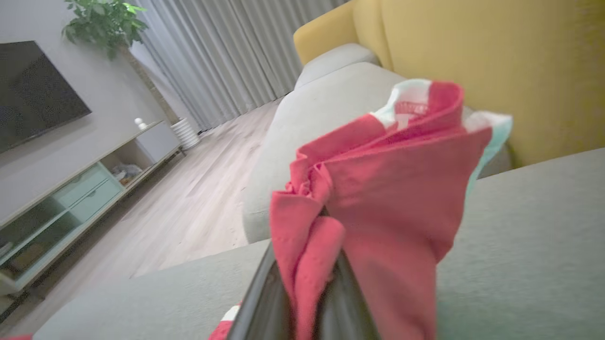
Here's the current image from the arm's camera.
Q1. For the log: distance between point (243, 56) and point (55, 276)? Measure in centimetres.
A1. About 306.8 cm

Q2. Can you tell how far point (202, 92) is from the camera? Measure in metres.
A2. About 3.461 m

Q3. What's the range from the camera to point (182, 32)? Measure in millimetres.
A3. About 3027 mm

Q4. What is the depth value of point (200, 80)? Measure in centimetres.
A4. About 336.9 cm

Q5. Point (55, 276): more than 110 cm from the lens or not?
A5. Yep

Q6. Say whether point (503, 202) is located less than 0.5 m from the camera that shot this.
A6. Yep

